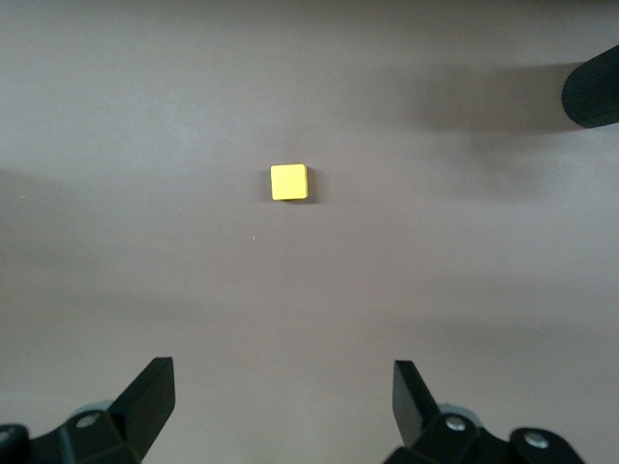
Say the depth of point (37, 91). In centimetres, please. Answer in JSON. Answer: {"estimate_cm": 61.3}
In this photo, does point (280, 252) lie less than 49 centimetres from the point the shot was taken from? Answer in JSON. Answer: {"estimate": false}
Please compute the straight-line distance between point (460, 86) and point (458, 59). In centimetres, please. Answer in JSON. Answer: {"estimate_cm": 3.9}
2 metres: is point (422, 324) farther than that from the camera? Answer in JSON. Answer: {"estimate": false}
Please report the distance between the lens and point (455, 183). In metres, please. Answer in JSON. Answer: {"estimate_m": 0.576}
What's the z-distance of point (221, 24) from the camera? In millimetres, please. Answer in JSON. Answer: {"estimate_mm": 575}
